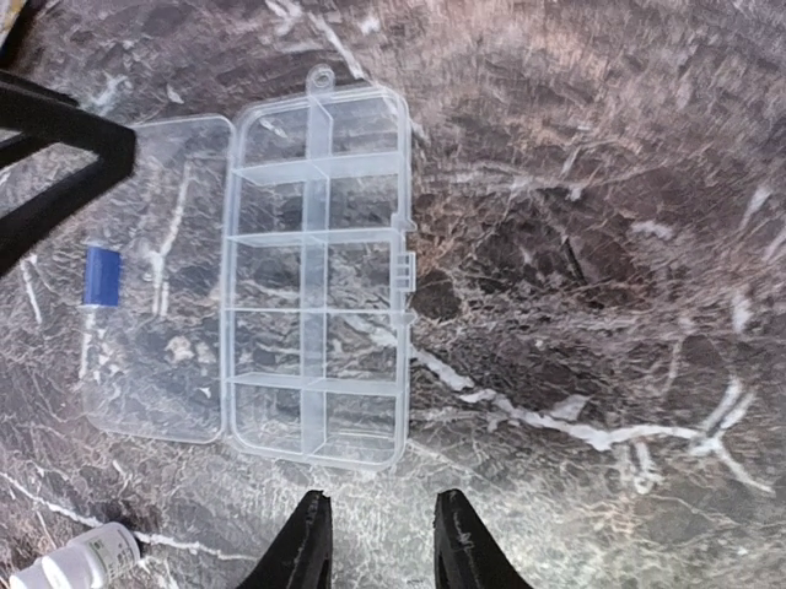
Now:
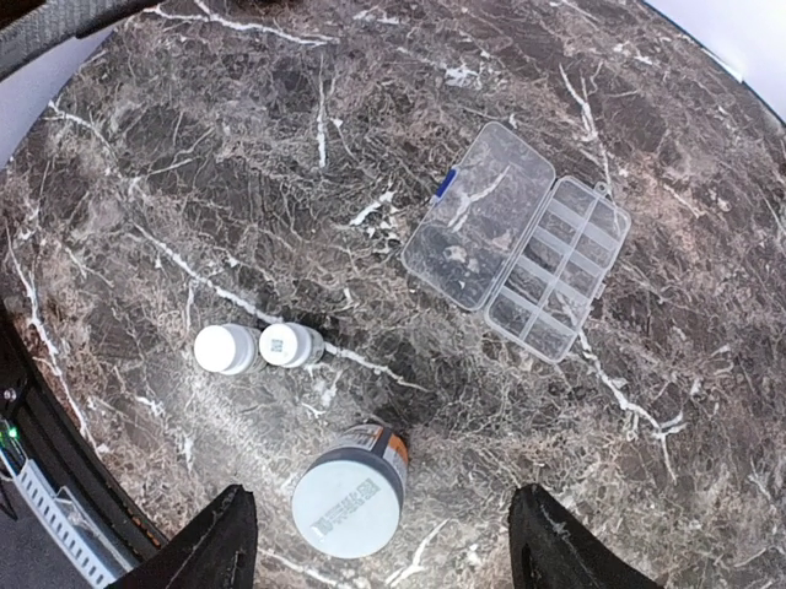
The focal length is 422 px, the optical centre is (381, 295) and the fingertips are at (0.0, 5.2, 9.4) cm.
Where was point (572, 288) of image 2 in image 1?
[374, 289]
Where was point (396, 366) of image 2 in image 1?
[205, 538]
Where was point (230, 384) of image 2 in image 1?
out of view
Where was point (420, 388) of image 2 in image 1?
[246, 557]
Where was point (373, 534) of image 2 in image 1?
out of view
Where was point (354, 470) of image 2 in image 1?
out of view
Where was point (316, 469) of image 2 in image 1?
out of view
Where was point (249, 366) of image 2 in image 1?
out of view
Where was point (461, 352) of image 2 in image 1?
[260, 493]
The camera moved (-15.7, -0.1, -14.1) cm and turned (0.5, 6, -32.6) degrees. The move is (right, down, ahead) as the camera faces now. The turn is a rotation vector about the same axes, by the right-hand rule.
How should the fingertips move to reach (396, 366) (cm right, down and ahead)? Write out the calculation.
Same point in image 1: (205, 538)
Lens distortion: too large to triangulate
Depth by eye ~ 29.0 cm
Right of the camera = (x - centre x) * depth / focal length = (396 - 381) * 29.0 / 422 = 1.0 cm
Down from the camera = (y - centre y) * depth / focal length = (366 - 295) * 29.0 / 422 = 4.9 cm
From the fingertips = (right, down, depth) - fingertips = (1.0, 4.9, 29.0) - (0.0, 5.2, 9.4) = (1.0, -0.3, 19.6) cm
If I closed now, would that point be between the fingertips? no
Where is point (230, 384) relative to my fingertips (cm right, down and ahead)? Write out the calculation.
Same point in image 1: out of view, so can't triangulate
Depth by eye ~ 29.7 cm
Right of the camera ~ -11.3 cm
Down from the camera ~ 6.7 cm
From the fingertips = (right, down, depth) - fingertips = (-11.3, 6.7, 29.7) - (0.0, 5.2, 9.4) = (-11.3, 1.5, 20.3) cm
If I closed now, would that point be between the fingertips? no
